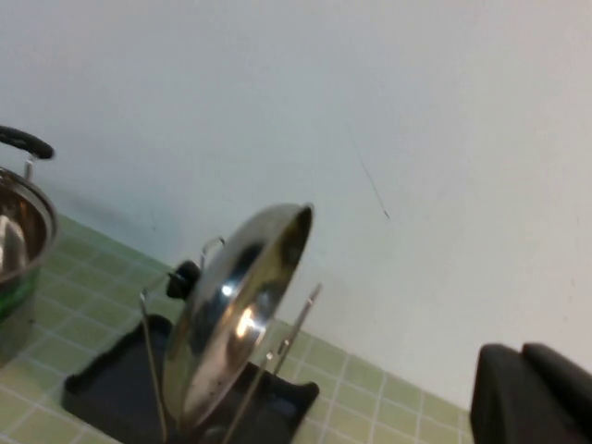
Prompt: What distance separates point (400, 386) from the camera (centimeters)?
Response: 66.7 centimeters.

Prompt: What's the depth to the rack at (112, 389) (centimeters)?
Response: The camera is 51.9 centimeters from the rack at (112, 389).

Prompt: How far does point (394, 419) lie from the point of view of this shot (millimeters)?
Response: Close to 618 millimeters.

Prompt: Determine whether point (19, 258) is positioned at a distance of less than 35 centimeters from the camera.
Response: no

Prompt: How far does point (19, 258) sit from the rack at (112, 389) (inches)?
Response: The distance is about 6.4 inches.

